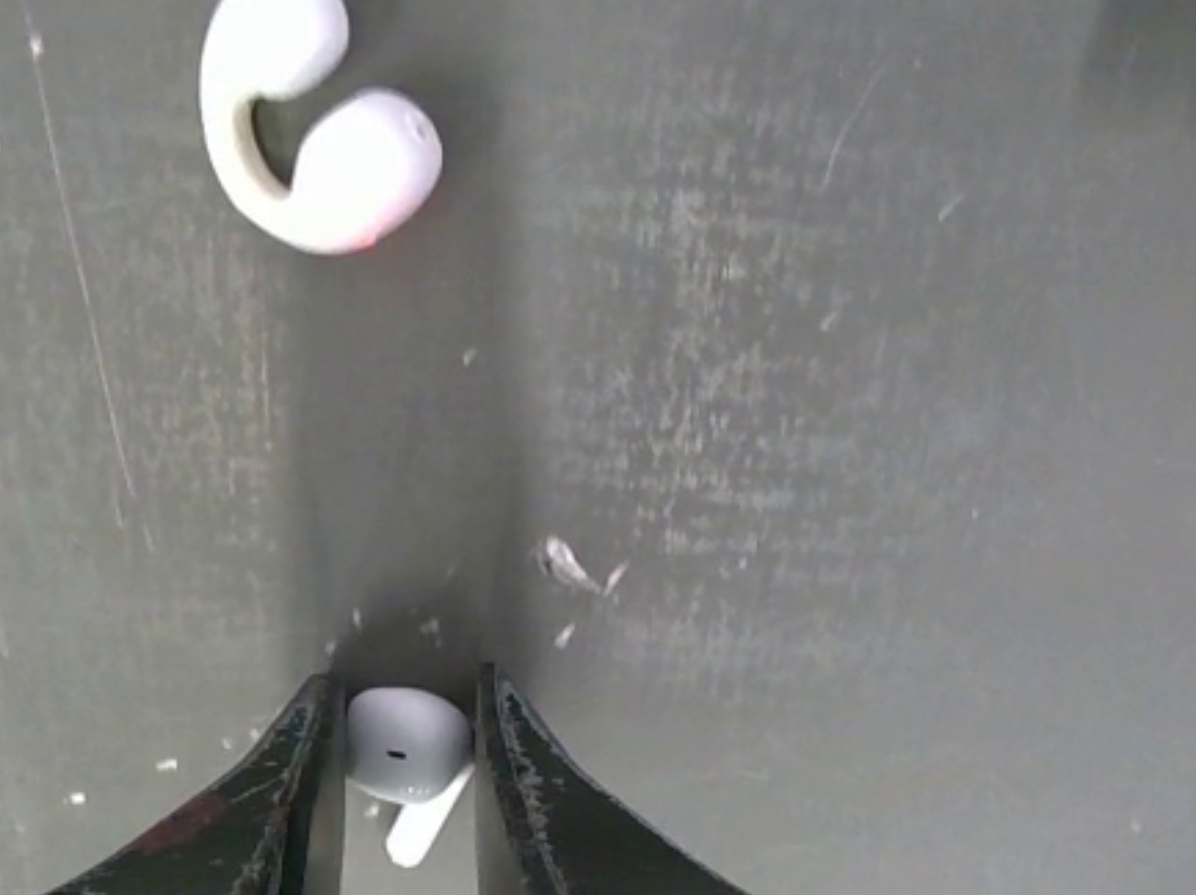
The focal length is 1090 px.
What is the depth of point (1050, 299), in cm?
12.7
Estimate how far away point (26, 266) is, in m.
0.13
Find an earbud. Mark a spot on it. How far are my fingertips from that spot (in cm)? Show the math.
Where the fingertips would meet: pixel (414, 697), depth ≈ 14.9 cm
Earbud: pixel (280, 31), depth ≈ 10.8 cm
Forward = object depth − fingertip depth = 10.8 − 14.9 = -4.1 cm
Right of the fingertips ≈ -1.2 cm
Down from the fingertips ≈ -7.2 cm
Straight-line distance = √(forward² + right² + down²) = √((-4.1)² + (-1.2)² + (-7.2)²) = 8.4 cm
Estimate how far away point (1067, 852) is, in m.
0.16
